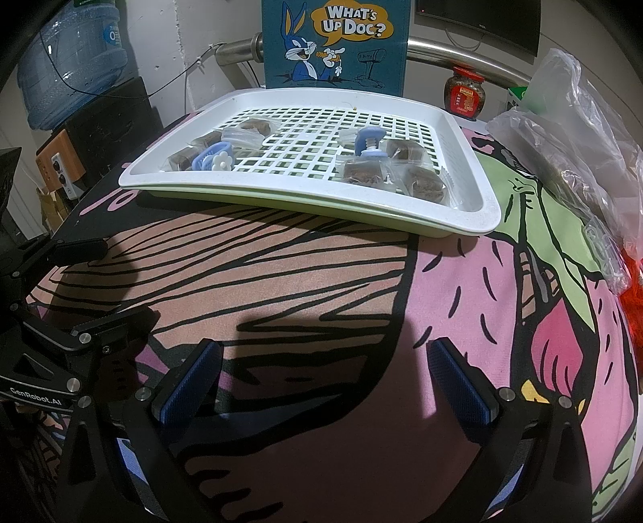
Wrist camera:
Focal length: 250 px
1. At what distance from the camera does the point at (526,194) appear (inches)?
Around 7.6 inches.
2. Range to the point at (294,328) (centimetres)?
Around 12.1 centimetres.
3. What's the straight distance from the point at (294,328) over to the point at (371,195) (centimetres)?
My estimate is 8.0 centimetres.
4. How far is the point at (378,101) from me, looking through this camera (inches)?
10.7 inches.
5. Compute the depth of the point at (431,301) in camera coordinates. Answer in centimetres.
12.8 centimetres.
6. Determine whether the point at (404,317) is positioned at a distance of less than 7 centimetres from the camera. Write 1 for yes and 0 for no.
0
